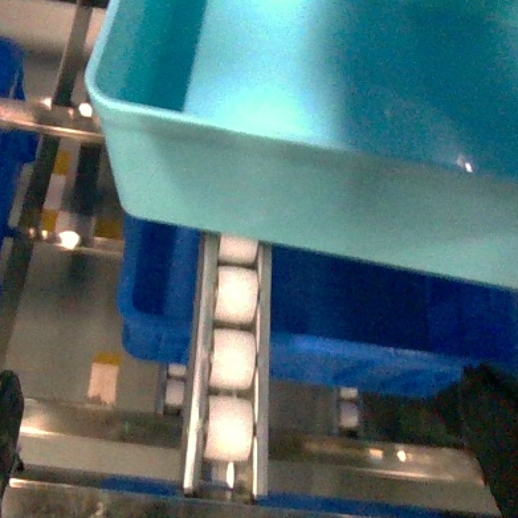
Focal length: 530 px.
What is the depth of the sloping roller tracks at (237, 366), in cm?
28.2
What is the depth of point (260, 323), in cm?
28.7
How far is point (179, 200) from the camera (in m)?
0.26
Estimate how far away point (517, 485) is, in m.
0.09
